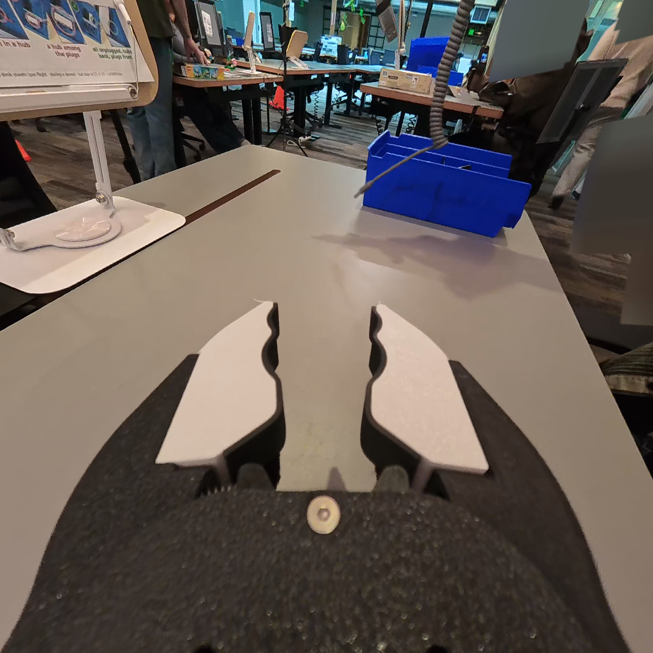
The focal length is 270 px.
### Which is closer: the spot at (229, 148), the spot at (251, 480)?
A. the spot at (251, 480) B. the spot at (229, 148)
A.

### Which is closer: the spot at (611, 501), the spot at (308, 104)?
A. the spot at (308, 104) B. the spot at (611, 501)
B.

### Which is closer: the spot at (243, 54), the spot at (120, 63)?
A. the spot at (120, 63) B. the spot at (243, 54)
A.

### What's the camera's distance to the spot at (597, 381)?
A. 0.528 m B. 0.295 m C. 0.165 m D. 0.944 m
B.

